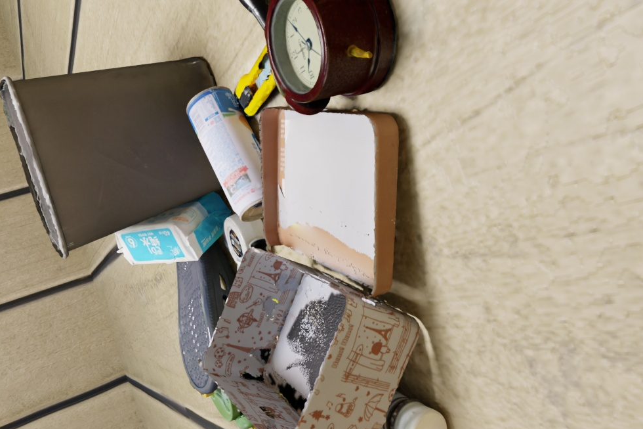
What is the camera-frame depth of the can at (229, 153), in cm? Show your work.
Edge pixels: (202, 91), (262, 217)
True size parallel to the image plane ≈ 14.2 cm
Size in the image = √((262 - 202)² + (217 - 91)²) = 140 px
Focal length ≈ 600 px
Depth = focal length × true size / size in the image = 600 × 14.2 / 140 = 60.9 cm
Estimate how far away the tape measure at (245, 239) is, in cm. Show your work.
Edge pixels: (236, 214), (236, 264)
True size parallel to the image plane ≈ 5.7 cm
Size in the image = 264 - 214 = 50 px
Depth = focal length × true size / size in the image = 600 × 5.7 / 50 = 68.4 cm
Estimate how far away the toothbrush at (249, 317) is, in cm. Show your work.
Edge pixels: (247, 280), (247, 327)
True size parallel to the image plane ≈ 6.2 cm
Size in the image = 327 - 280 = 47 px
Depth = focal length × true size / size in the image = 600 × 6.2 / 47 = 79.1 cm
